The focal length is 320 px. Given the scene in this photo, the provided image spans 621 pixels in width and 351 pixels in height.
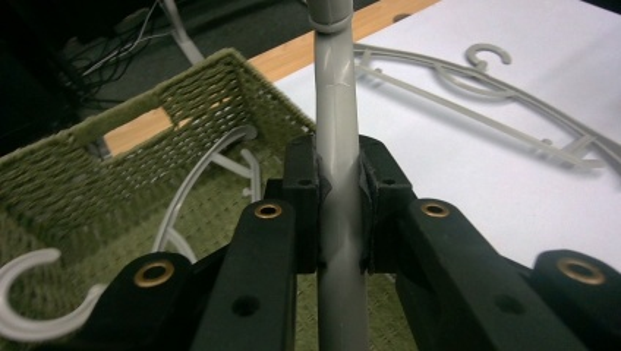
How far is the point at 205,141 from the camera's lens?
380mm

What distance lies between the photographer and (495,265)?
6.0 cm

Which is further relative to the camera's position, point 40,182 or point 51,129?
point 51,129

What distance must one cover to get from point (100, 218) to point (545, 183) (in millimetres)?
507

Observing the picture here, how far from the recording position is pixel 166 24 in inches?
71.38

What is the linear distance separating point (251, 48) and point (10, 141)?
3.602 ft

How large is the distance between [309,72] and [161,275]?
462mm

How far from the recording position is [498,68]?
1.564 feet

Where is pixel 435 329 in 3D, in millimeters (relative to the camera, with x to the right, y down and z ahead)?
(26, 32, 66)

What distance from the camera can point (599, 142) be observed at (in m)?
0.38

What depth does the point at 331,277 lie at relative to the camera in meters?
0.09

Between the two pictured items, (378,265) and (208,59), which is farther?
(208,59)

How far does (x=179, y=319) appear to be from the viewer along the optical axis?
5.8 cm

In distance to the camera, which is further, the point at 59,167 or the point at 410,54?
the point at 410,54

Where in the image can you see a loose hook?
(8, 309)

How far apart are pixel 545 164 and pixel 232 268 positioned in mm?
434

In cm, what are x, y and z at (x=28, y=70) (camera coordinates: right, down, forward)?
(-103.4, -38.5, 115.7)

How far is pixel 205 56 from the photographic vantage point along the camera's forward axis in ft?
5.39
